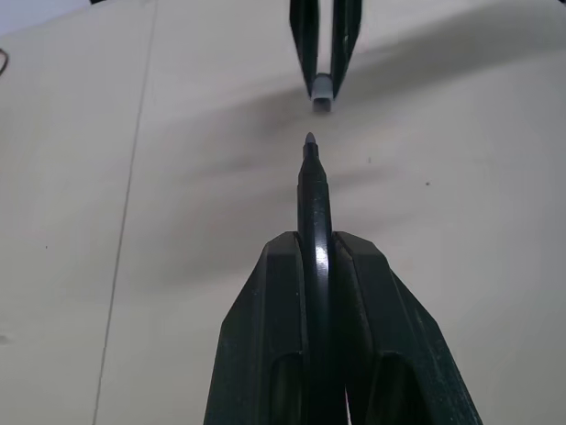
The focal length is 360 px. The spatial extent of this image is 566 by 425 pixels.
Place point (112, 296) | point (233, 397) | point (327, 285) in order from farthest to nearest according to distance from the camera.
point (112, 296) → point (327, 285) → point (233, 397)

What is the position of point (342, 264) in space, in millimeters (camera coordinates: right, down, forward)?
(13, 11, 76)

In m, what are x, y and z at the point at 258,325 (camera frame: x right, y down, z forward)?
(-0.004, 0.019, 0.061)

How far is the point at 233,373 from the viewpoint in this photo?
0.057 meters

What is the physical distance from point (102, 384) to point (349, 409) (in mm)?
182

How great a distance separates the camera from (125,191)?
28.1 centimetres

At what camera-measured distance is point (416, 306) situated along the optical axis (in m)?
0.065

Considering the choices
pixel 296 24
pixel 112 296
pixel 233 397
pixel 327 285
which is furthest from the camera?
pixel 112 296

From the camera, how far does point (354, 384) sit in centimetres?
6.5

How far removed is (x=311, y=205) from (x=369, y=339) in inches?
1.65

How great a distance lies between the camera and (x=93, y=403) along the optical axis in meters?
0.194

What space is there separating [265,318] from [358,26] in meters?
0.150

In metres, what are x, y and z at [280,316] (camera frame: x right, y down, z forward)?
(0.000, 0.018, 0.062)

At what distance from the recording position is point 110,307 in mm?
224

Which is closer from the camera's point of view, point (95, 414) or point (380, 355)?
point (380, 355)

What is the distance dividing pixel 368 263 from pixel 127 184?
25.7 centimetres

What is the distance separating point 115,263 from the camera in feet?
0.797

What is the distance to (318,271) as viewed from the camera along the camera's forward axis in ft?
0.268

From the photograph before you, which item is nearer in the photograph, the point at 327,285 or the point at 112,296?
the point at 327,285

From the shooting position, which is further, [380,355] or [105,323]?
[105,323]

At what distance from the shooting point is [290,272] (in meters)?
0.071

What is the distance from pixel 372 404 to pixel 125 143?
0.310 m
